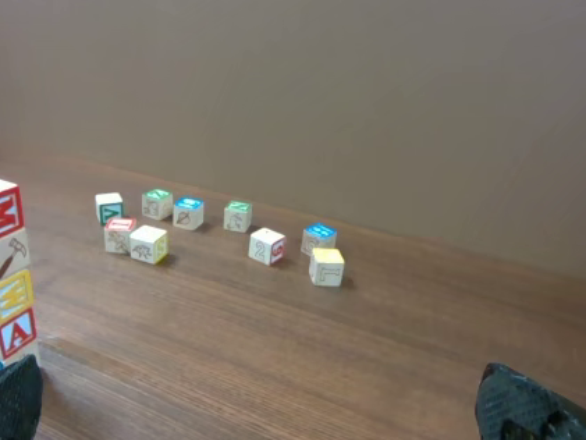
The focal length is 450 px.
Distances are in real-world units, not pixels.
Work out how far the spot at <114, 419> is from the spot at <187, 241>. ~26.9 centimetres
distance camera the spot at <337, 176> ~64.0 centimetres
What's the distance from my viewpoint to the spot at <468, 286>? ~53.2 centimetres
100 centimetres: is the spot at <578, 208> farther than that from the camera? No
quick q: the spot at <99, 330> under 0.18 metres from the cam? No
